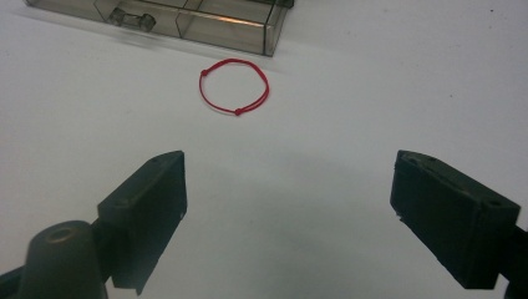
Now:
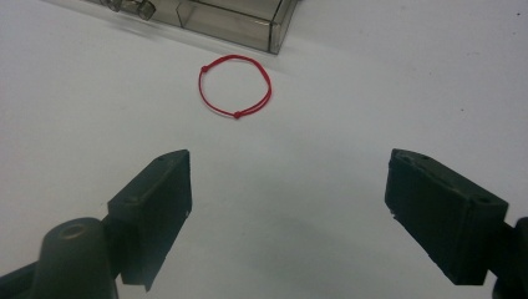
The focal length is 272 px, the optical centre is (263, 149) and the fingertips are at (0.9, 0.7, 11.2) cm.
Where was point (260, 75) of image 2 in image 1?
[258, 76]
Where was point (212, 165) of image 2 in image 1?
[211, 163]
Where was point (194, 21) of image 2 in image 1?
[193, 32]
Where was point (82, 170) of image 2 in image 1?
[89, 171]
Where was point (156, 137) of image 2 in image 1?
[159, 137]
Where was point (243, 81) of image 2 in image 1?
[241, 81]
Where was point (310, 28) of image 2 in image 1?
[301, 32]
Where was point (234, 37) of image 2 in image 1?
[231, 44]
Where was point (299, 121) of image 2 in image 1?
[297, 115]
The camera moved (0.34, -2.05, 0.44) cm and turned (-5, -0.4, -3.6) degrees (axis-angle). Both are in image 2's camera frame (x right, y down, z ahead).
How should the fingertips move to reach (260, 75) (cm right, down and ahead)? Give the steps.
Same point in image 1: (258, 76)
Lens distortion: small
Without the rotation = (258, 76) rotated by (5, 0.4, 3.6) degrees = (265, 50)
Parallax in y = 50 − 75 = -25 px
Pixels from centre = 50 − 149 = -99 px
Depth = (focal length × move down − pixels from centre × move ahead) / parallax = (272 × (-2.05) − (-99) × 0.44) / (-25) = (-557.6 − (-43.56)) / (-25) = -514.04 / (-25) = 20.6 cm
Right of the camera = (x − centre x) × depth / focal length = (260 − 263) × 20.6 / 272 = -0.2 cm
Down from the camera = (y − centre y) × depth / focal length = (75 − 149) × 20.6 / 272 = -5.6 cm
From the fingertips = (right, down, depth) − fingertips = (-0.2, -5.6, 20.6) − (0.9, 0.7, 11.2) = (-1.1, -6.3, 9.4) cm
Between the fingers? no
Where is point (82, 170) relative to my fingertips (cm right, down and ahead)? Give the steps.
Same point in image 1: (89, 171)
Lens distortion: small
Without the rotation = (89, 171) rotated by (5, 0.4, 3.6) degrees = (92, 136)
Parallax in y = 136 − 170 = -34 px
Pixels from centre = 136 − 149 = -13 px
Depth = (focal length × move down − pixels from centre × move ahead) / parallax = (272 × (-2.05) − (-13) × 0.44) / (-34) = (-557.6 − (-5.72)) / (-34) = -551.88 / (-34) = 16.2 cm
Right of the camera = (x − centre x) × depth / focal length = (82 − 263) × 16.2 / 272 = -10.8 cm
Down from the camera = (y − centre y) × depth / focal length = (170 − 149) × 16.2 / 272 = 1.3 cm
From the fingertips = (right, down, depth) − fingertips = (-10.8, 1.3, 16.2) − (0.9, 0.7, 11.2) = (-11.7, 0.6, 5.0) cm
Between the fingers? no
